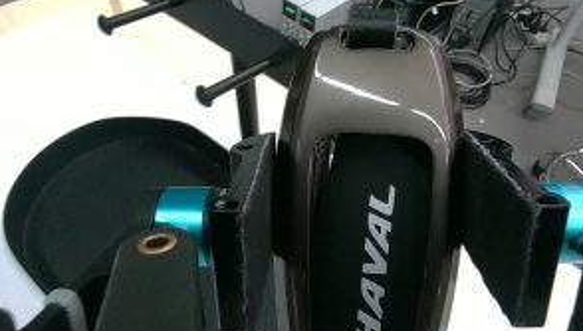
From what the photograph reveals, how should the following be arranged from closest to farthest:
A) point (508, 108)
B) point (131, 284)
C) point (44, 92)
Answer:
point (131, 284)
point (44, 92)
point (508, 108)

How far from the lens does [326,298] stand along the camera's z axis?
0.296ft

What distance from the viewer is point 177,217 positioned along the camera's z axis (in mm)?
79

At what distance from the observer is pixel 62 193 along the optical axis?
1.155ft

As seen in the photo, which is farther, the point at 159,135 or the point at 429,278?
the point at 159,135

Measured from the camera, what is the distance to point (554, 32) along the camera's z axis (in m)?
1.665

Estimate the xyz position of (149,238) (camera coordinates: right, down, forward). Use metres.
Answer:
(-0.022, 0.012, 0.070)

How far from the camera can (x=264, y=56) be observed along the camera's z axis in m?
0.184

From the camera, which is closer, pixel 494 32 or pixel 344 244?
pixel 344 244

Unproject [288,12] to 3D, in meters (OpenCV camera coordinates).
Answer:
(-0.008, -0.561, 1.566)

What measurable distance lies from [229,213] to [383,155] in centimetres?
3.3

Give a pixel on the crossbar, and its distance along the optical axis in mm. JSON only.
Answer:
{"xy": [199, 12], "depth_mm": 200}

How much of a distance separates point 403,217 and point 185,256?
43 mm

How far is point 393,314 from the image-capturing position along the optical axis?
88 mm

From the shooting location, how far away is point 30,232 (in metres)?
0.329

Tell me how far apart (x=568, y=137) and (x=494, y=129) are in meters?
0.249

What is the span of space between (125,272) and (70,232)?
1.003 ft

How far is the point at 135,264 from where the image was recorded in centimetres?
6.4
